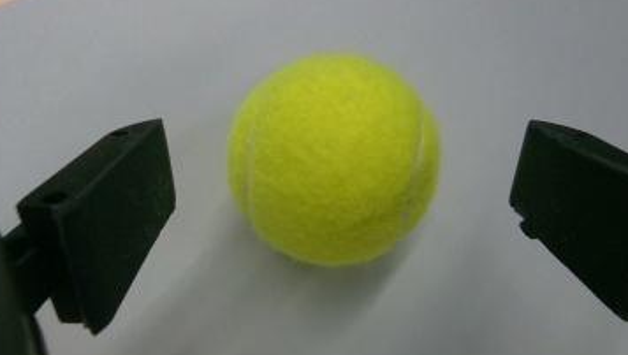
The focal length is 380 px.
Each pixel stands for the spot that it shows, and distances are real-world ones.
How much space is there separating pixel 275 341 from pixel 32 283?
8.4 centimetres

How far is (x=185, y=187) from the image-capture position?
15.0 cm

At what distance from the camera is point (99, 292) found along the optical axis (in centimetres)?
6.9

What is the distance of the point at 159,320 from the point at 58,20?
0.491 feet

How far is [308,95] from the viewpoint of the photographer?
0.098 meters

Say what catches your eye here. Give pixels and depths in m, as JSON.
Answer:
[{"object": "yellow tennis ball", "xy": [335, 159], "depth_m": 0.094}]

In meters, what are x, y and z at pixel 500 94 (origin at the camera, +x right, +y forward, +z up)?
(0.095, 0.193, 0.043)

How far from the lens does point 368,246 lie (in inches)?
4.22

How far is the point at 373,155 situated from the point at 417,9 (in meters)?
0.155

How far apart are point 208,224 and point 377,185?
75mm

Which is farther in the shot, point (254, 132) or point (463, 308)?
point (463, 308)

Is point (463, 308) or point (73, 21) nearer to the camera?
point (463, 308)

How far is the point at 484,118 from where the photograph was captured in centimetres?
18.4

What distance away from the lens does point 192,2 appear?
195mm

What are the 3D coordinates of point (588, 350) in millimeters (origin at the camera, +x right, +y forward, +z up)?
(102, 140, -64)

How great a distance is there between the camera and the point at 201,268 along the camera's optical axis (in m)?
0.137

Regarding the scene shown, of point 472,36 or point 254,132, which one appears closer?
point 254,132

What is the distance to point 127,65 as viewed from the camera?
172mm
